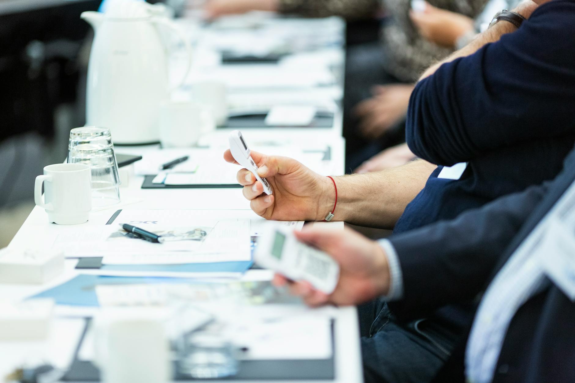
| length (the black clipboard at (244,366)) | 0.307 m |
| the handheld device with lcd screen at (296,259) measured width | 0.047 m |
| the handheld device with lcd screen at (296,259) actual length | 0.113 m |
